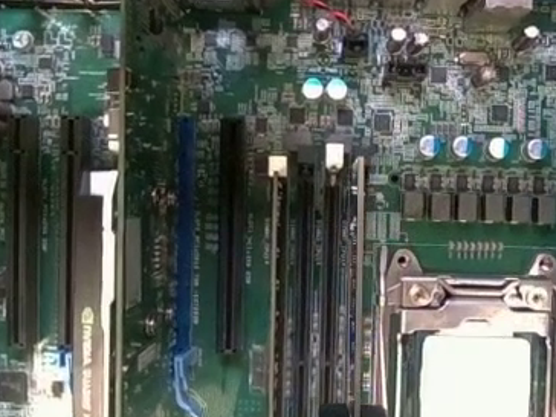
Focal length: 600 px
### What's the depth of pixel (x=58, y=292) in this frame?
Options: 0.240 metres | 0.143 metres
0.240 metres

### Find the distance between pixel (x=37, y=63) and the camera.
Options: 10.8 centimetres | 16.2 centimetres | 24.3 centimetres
24.3 centimetres

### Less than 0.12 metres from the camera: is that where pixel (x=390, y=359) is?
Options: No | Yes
No

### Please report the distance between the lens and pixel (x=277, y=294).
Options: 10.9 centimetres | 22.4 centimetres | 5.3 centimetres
22.4 centimetres

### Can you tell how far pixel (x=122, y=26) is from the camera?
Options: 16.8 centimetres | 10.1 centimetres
16.8 centimetres

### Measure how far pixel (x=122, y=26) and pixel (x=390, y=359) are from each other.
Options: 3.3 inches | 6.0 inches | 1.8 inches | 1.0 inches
6.0 inches

